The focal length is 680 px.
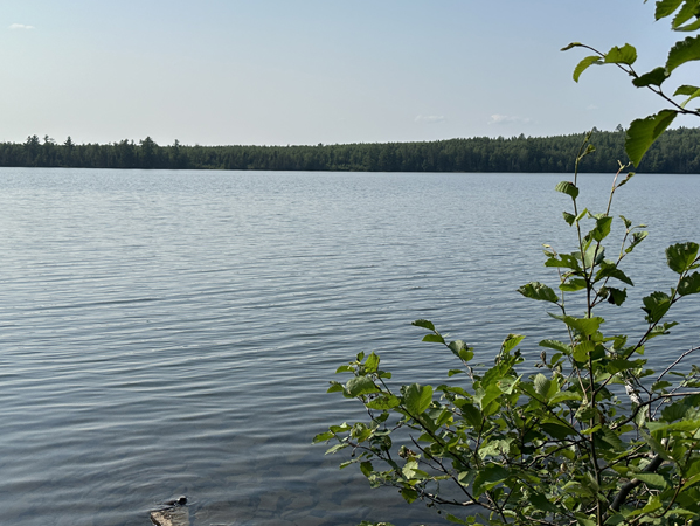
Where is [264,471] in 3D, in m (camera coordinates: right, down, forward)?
(-0.97, 2.35, 7.92)

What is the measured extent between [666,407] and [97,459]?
7.28 meters

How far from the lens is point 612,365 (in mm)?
2561

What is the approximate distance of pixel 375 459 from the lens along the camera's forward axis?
8.05 metres

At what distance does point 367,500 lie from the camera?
7.35 meters

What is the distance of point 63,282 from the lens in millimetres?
18379

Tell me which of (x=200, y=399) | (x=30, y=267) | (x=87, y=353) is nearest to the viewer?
(x=200, y=399)

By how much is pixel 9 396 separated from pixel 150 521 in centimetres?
429

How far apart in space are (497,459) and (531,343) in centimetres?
914

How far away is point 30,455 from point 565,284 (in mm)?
7377

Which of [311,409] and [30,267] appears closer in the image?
[311,409]

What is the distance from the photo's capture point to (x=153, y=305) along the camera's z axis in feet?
51.8

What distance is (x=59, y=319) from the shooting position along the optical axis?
14.2 metres

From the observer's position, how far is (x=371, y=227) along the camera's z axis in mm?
34337

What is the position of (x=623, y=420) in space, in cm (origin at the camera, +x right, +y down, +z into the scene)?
(113, 64, 291)

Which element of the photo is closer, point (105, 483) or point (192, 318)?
point (105, 483)

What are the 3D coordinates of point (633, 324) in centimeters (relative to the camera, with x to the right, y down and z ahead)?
(578, 123, 1422)

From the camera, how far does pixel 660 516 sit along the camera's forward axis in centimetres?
228

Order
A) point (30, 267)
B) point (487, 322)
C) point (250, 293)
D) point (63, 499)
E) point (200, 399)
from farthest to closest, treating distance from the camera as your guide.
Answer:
point (30, 267) → point (250, 293) → point (487, 322) → point (200, 399) → point (63, 499)

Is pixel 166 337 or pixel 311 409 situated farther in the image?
pixel 166 337

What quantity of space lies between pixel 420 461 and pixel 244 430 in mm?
6019

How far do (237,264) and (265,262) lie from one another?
985 mm

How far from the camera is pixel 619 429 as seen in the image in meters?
2.95
